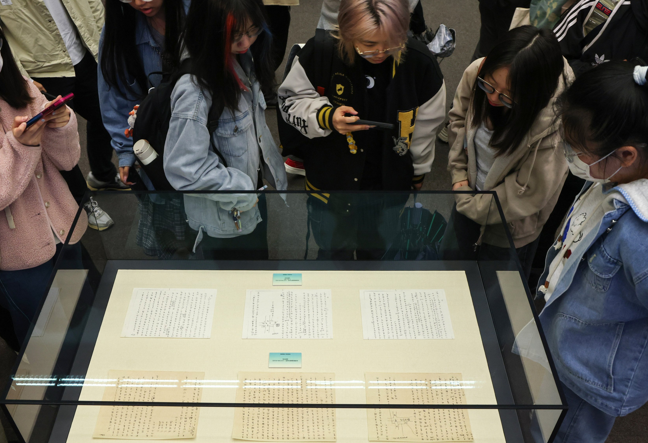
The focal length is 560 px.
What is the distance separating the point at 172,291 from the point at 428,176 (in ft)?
7.60

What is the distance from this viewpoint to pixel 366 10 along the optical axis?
1.92 m

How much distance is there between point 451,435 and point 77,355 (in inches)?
42.4

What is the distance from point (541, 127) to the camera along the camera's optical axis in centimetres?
188

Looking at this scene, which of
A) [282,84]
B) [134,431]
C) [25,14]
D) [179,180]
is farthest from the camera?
[25,14]

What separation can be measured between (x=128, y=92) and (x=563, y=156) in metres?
1.72

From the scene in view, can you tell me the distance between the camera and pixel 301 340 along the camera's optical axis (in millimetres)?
1649

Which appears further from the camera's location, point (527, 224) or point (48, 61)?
point (48, 61)

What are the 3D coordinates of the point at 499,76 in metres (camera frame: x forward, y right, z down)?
(1.84, 0.57, -0.47)

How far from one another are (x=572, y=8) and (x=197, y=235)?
5.89 feet

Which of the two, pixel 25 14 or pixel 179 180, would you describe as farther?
pixel 25 14

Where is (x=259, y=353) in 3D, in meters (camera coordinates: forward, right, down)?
(1.60, -0.19, 0.38)

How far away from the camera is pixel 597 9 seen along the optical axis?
2.25 m

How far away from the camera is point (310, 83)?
2183mm

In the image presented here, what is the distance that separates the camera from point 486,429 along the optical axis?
4.84 feet

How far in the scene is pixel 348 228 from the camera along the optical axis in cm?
196

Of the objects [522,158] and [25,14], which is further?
[25,14]

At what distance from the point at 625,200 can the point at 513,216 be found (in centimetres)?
71

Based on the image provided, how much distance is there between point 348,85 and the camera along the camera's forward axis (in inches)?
83.9

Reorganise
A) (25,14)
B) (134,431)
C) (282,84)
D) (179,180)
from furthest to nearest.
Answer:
(25,14) → (282,84) → (179,180) → (134,431)

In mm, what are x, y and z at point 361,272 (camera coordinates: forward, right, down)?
(1909, 128, 176)

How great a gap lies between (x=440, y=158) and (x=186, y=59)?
2407 millimetres

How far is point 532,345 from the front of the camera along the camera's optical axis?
1534mm
